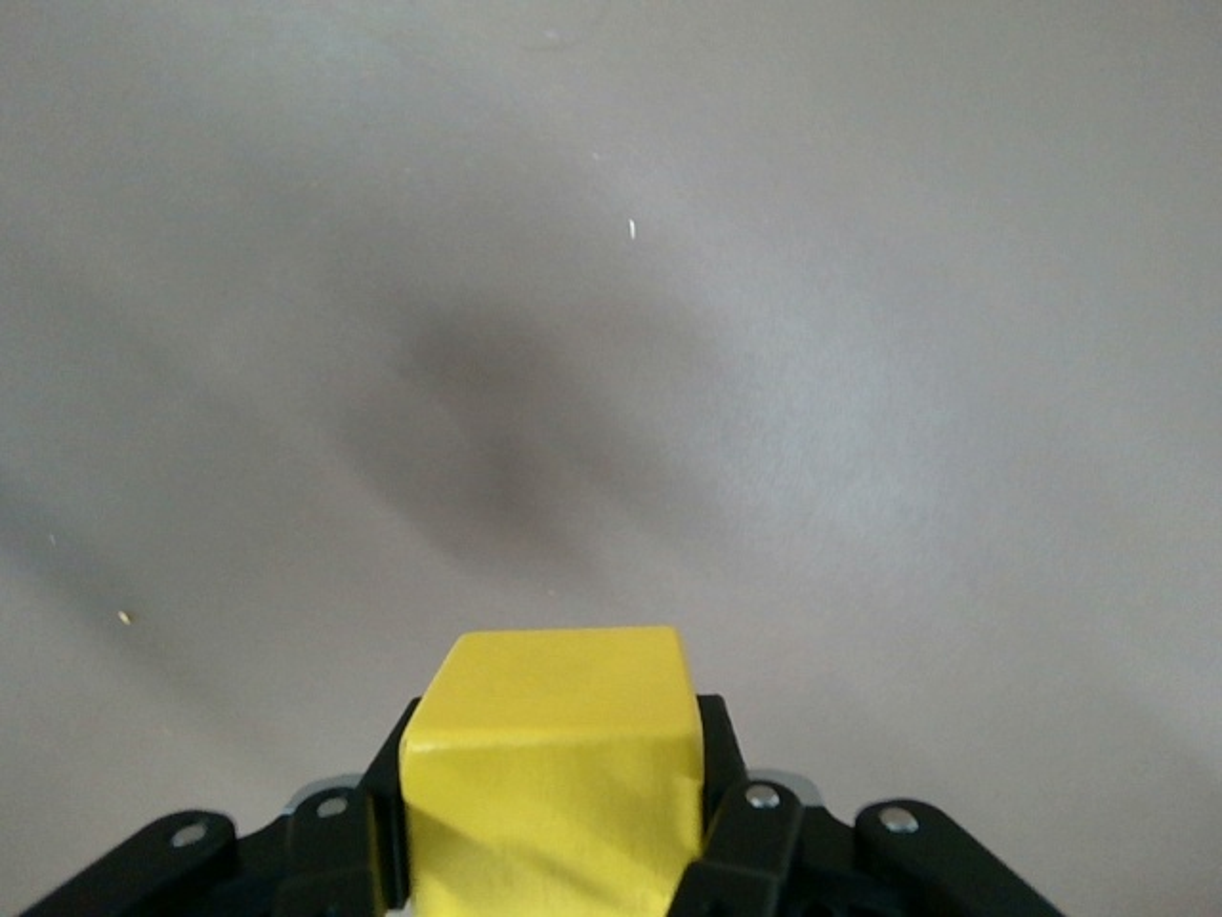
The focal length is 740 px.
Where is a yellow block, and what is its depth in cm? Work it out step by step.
Position in the image: (554, 746)
Opposite edges: (401, 771), (701, 771)
Size in pixels = 701 − 401 = 300 px
Actual size ≈ 4.9 cm
Distance from the camera = focal length × actual size ÷ size in pixels = 740 × 4.9 ÷ 300 = 12.1 cm
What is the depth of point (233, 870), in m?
0.10
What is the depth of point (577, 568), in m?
0.31
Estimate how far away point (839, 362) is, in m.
0.29
